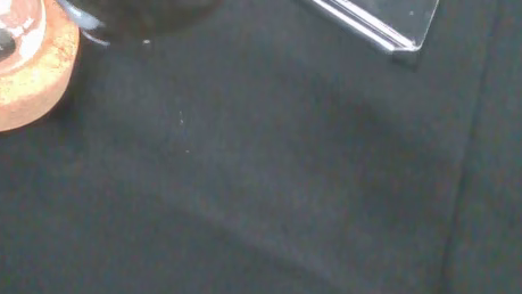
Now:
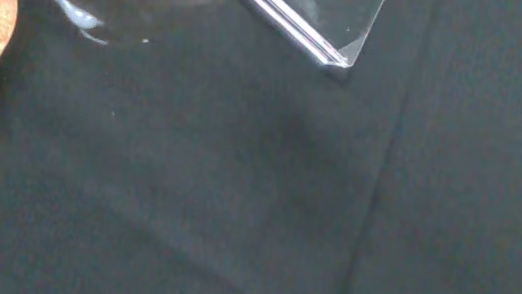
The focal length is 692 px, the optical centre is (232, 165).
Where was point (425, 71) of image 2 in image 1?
[502, 45]
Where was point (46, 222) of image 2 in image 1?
[128, 229]
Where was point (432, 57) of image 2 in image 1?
[507, 31]
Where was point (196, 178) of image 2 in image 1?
[271, 175]
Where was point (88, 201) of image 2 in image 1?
[166, 206]
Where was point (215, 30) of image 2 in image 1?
[274, 31]
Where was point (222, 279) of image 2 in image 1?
[309, 273]
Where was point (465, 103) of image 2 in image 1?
out of view
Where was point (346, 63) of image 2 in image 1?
[414, 46]
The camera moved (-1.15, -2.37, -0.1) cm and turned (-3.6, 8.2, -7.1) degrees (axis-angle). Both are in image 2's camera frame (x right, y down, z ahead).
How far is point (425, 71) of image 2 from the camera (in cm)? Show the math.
In image 1: (502, 45)
Lens distortion: small
Corrected for the turn = (502, 45) rotated by (3.6, -8.2, 7.1) degrees = (410, 34)
Disparity in y = 34 - 71 = -37 px
Pixels from centre = 34 - 165 = -131 px
Depth = (focal length * move down - pixels from centre * move ahead) / disparity = (692 * (-2.37) - (-131) * (-0.1)) / (-37) = (-1640.04 - 13.1) / (-37) = -1653.14 / (-37) = 44.7 cm
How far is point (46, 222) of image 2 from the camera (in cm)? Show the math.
In image 1: (128, 229)
Lens distortion: small
Corrected for the turn = (128, 229) rotated by (3.6, -8.2, 7.1) degrees = (20, 167)
Disparity in y = 167 - 222 = -55 px
Pixels from centre = 167 - 165 = 2 px
Depth = (focal length * move down - pixels from centre * move ahead) / disparity = (692 * (-2.37) - 2 * (-0.1)) / (-55) = (-1640.04 - (-0.2)) / (-55) = -1639.84 / (-55) = 29.8 cm
